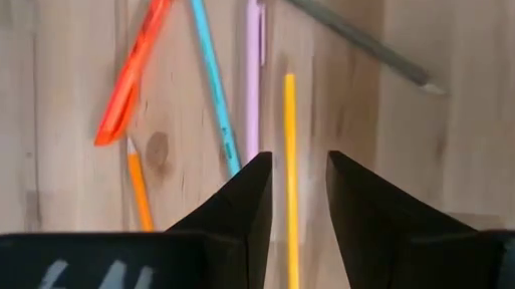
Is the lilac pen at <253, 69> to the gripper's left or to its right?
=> Left.
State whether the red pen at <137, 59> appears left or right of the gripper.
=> Left.
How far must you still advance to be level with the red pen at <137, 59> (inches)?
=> ~5.0 in.
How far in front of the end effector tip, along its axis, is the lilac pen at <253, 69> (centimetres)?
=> ~12.1 cm.
